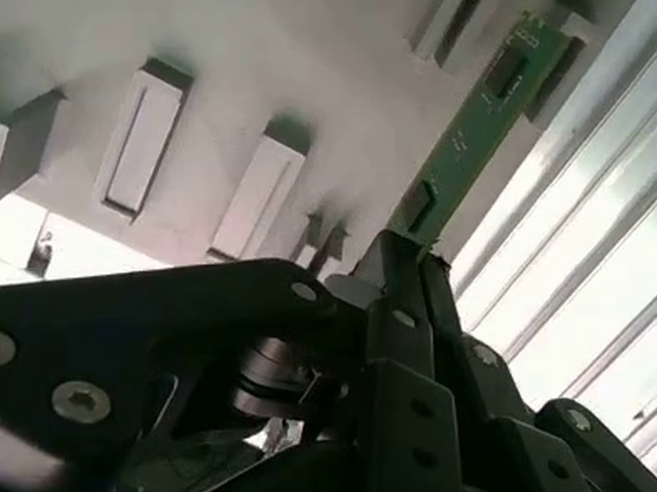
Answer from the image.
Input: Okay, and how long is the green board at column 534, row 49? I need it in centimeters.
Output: approximately 5.7 cm
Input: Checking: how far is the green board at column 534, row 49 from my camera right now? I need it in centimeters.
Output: approximately 15.1 cm
